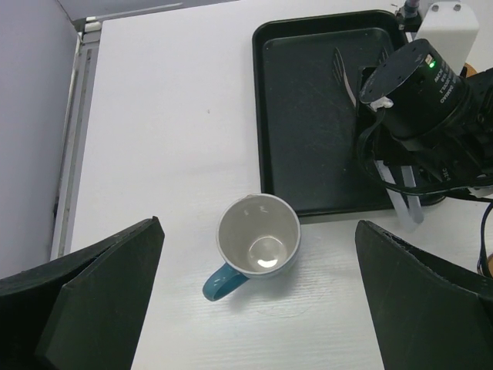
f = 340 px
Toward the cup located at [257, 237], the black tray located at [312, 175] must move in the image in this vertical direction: down.
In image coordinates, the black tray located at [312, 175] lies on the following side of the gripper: right.
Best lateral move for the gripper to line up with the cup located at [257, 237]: left.
